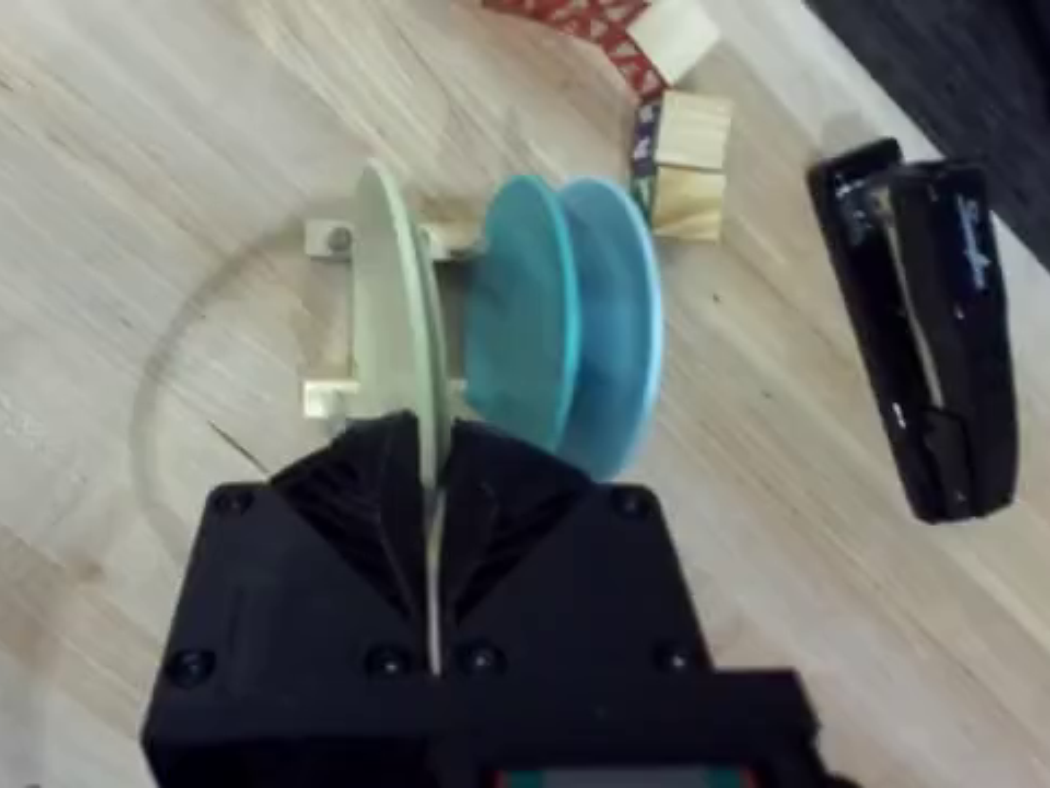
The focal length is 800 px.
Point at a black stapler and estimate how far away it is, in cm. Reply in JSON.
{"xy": [930, 329], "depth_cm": 34.5}
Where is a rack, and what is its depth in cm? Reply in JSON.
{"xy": [335, 307], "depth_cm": 34.9}
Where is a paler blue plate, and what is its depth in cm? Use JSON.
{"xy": [617, 296], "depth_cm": 26.3}
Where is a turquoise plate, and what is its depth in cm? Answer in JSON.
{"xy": [523, 318], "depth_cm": 28.2}
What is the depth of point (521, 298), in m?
0.285
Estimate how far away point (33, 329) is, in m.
0.335
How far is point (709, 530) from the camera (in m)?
0.387
